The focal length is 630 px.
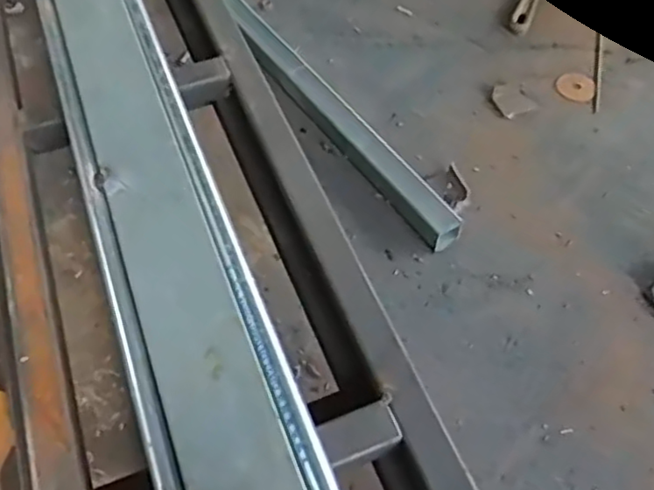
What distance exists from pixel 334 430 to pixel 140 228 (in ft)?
0.94

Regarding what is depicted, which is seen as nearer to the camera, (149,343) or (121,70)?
(149,343)

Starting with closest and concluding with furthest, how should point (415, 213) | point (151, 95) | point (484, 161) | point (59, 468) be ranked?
point (59, 468) → point (151, 95) → point (415, 213) → point (484, 161)

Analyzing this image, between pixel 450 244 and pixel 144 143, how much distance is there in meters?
0.41

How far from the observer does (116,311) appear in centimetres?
60.7

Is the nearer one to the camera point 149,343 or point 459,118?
point 149,343

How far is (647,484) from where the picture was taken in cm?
66.0

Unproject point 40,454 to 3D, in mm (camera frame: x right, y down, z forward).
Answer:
(-249, 182, 546)

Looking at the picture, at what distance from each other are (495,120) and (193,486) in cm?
70.2

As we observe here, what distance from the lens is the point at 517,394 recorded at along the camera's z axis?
71.8cm

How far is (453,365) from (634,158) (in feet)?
1.44

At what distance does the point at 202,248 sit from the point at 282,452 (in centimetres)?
22.5

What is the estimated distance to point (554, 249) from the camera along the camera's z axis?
82.7 cm

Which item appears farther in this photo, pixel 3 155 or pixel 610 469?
pixel 3 155

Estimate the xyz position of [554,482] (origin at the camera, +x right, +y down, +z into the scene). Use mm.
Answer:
(240, 250, 663)

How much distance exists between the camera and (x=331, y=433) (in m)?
0.56

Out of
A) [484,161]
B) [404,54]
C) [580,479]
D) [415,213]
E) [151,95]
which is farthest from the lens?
[404,54]

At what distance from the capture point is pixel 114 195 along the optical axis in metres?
0.68

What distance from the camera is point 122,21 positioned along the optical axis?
834mm

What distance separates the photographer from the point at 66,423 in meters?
0.57

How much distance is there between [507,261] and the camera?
81.8 centimetres

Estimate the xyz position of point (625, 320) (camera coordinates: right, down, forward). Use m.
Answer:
(0.364, 0.092, 0.767)

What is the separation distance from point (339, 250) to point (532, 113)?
1.546 ft
